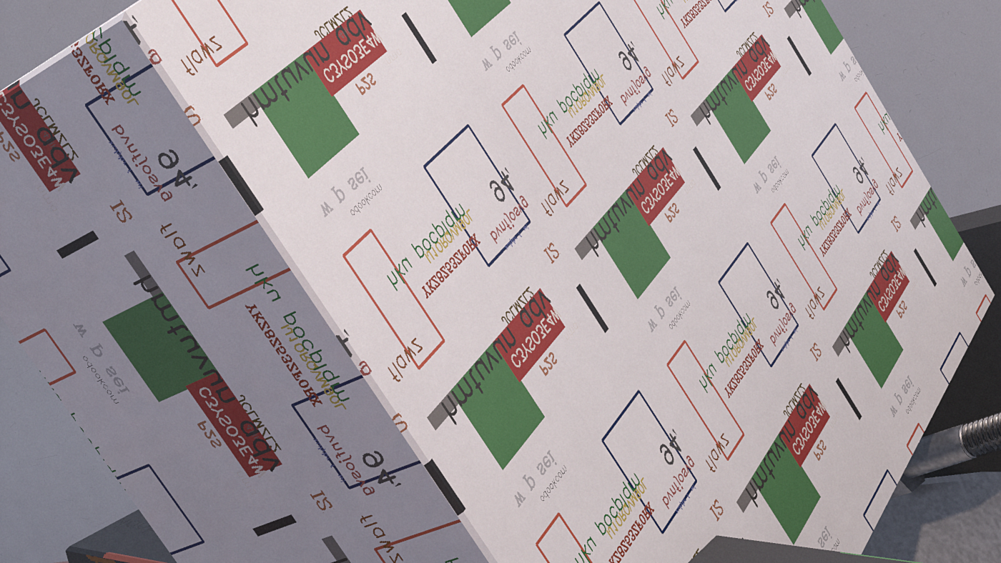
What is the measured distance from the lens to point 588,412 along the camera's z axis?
347 mm

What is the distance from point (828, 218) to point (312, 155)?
15.1 centimetres

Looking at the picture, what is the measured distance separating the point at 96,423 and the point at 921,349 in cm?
18.9

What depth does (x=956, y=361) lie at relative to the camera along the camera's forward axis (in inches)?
17.78

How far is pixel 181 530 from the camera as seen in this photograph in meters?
0.346

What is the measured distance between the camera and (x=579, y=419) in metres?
0.344

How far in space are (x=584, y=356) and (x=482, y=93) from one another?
49 millimetres

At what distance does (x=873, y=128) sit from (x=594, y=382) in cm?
13.8

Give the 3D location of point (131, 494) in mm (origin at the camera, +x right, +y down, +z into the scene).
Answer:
(-63, 37, 347)

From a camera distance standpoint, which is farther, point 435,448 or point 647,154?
point 647,154

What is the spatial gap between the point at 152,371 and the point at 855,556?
12.2 centimetres

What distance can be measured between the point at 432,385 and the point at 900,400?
14.5cm

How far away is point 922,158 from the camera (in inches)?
30.87

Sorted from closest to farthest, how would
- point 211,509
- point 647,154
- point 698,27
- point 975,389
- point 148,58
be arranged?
point 148,58
point 211,509
point 647,154
point 698,27
point 975,389

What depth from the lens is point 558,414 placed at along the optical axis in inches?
13.39

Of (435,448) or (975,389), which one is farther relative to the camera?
(975,389)

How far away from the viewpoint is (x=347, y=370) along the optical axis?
0.310m

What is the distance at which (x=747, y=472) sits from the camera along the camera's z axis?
0.376m

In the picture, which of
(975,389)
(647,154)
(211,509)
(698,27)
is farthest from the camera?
(975,389)

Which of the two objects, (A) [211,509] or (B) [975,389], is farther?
(B) [975,389]

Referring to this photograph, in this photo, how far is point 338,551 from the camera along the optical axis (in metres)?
0.331

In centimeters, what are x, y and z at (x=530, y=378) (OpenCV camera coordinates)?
(0.5, 1.6, 33.8)

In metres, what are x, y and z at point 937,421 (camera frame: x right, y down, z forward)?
(0.111, 0.036, 0.515)
